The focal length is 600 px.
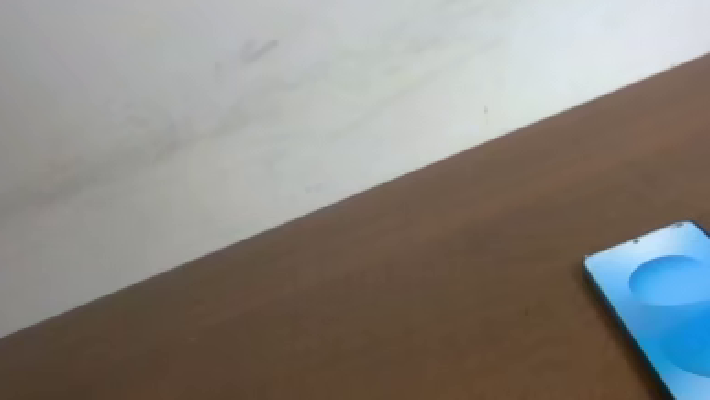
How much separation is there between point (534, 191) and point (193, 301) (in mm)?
333

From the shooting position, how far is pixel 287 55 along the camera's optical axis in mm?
586

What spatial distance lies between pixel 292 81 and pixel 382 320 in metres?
0.274

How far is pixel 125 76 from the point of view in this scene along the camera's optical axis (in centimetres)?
58.8

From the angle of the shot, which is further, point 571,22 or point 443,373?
point 571,22

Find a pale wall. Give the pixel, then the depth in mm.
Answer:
(265,48), 582 mm

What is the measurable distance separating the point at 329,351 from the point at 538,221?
189 mm

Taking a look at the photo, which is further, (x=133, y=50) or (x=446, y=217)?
(x=133, y=50)

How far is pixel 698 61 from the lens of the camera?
59.2 centimetres

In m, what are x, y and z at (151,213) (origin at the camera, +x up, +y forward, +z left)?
(-0.016, 0.642, 0.213)

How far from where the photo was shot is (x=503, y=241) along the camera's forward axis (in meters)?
0.452

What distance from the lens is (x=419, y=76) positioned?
597 millimetres

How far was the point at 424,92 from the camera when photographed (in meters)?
0.604

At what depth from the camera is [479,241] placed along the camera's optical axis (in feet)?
1.532

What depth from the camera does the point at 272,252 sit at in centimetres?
60.3

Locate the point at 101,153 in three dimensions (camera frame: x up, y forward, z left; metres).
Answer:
(0.045, 0.616, 0.251)

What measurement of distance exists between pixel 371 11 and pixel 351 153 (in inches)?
5.48

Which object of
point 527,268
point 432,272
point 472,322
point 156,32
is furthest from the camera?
point 156,32
